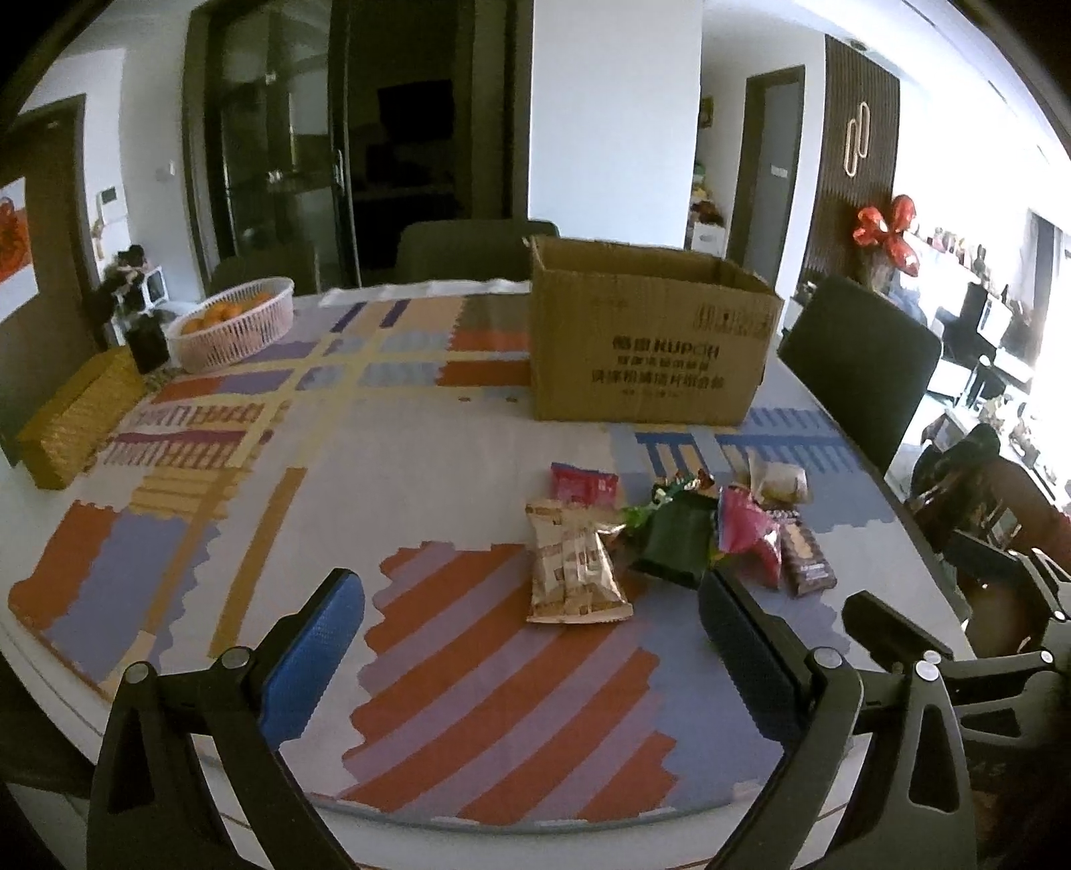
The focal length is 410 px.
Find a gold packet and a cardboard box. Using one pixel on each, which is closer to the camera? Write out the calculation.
Gold packet: pixel (574, 584), depth ≈ 24.1 cm
Cardboard box: pixel (637, 333), depth ≈ 33.9 cm
Compare the depths: 24.1 < 33.9
Answer: gold packet
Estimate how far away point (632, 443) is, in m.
0.38
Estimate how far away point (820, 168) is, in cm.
155.7
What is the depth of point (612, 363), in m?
0.36
